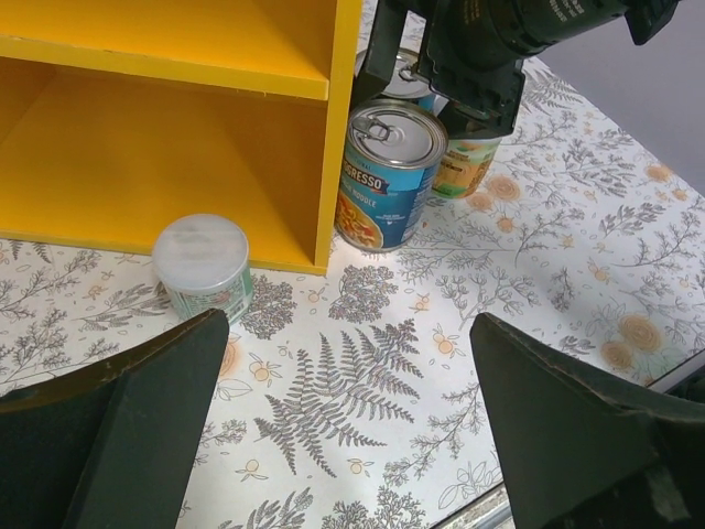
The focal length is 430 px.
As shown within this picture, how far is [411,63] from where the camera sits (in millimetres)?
416

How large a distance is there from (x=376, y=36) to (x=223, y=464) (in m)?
0.309

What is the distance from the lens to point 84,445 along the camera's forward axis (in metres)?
0.073

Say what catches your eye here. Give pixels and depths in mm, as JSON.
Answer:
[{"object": "short pale-lidded can", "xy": [202, 265], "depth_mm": 305}]

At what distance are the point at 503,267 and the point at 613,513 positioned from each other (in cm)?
37.1

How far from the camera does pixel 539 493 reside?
9.7 cm

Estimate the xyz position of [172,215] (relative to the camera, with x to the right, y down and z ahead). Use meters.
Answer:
(-0.170, -0.051, 0.399)

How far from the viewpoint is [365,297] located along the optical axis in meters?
0.387

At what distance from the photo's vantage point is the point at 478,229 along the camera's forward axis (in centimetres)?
44.9

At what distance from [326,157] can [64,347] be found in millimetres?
251

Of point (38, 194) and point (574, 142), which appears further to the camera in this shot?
point (574, 142)

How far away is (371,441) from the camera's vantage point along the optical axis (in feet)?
1.045

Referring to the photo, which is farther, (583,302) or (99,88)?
(99,88)

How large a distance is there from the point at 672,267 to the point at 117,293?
549mm

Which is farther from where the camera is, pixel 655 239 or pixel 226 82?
pixel 655 239

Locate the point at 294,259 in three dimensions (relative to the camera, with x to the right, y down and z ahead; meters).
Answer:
(-0.054, -0.010, 0.387)

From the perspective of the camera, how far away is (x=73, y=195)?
0.398m

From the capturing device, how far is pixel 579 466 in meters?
0.080
